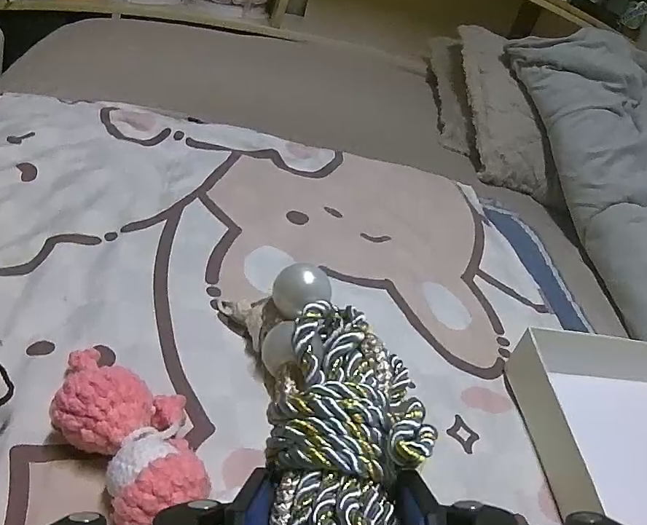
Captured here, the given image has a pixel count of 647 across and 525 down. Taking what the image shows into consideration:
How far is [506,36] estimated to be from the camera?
4.482ft

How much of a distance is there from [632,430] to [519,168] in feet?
1.770

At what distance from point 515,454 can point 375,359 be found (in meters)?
0.288

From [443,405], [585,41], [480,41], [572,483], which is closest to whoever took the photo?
[572,483]

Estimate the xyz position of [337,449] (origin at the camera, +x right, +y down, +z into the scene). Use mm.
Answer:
(3, 46, 128)

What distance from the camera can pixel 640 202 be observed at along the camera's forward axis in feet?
2.321

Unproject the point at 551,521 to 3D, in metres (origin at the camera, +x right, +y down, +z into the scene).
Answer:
(0.165, 0.180, 0.331)

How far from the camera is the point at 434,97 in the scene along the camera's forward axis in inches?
43.21

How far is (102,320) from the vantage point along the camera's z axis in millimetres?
364

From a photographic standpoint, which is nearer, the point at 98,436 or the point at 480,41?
the point at 98,436

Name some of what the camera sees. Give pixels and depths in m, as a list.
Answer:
- pink crocheted toy (127, 443): 0.251 m
- cartoon-print blanket (46, 231): 0.421 m

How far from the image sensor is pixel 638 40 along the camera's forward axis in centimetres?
133.1

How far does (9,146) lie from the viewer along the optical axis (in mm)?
497

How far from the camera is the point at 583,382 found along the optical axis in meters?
0.462

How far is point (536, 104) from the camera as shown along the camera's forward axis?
2.851 ft

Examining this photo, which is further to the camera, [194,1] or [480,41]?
[194,1]

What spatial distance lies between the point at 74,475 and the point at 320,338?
0.643 ft

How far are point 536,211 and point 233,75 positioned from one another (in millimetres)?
545
